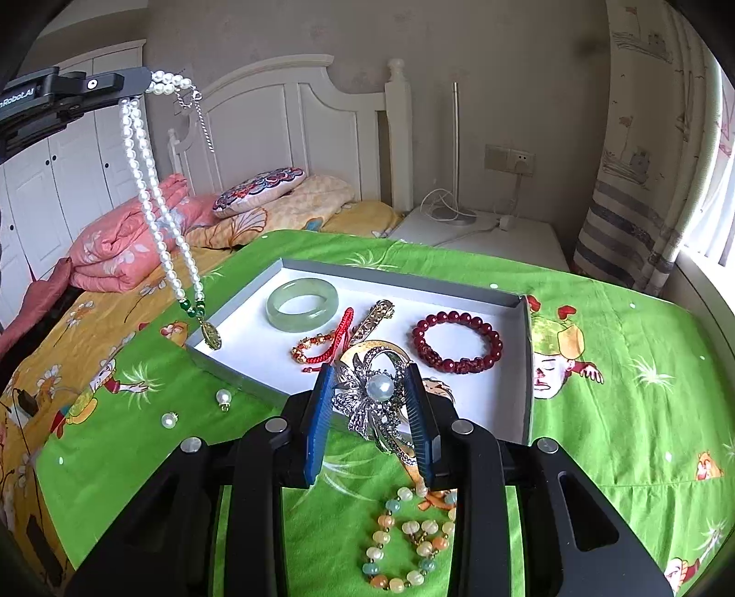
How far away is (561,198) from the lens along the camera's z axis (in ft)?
2.562

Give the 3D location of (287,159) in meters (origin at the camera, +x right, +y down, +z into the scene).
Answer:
(-0.349, -0.610, 1.107)

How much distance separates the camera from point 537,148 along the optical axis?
0.730m

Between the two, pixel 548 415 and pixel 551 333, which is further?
pixel 551 333

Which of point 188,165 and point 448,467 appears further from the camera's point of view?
point 188,165

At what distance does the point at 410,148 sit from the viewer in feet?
2.928

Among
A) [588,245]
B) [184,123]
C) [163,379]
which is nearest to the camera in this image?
[163,379]

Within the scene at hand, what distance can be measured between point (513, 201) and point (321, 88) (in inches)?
32.79

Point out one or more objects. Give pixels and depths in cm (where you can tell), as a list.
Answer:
- pastel bead bracelet (413, 536)
- red cord bracelet (321, 345)
- gold clip (374, 319): 27.7 cm
- dark red bead bracelet (457, 342)
- grey tray (526, 368): 19.1 cm
- silver flower brooch (379, 391): 10.8 cm

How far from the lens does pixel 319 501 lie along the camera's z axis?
14.7cm

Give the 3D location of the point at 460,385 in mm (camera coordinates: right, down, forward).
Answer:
(74, 70, 212)

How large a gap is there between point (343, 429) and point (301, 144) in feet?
3.810

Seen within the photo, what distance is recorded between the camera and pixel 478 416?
0.614 feet

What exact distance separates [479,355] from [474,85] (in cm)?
92.4

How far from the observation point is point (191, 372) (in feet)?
0.788

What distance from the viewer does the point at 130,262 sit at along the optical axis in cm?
72.2

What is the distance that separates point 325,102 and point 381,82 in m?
0.230

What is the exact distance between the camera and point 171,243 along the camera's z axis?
0.915m
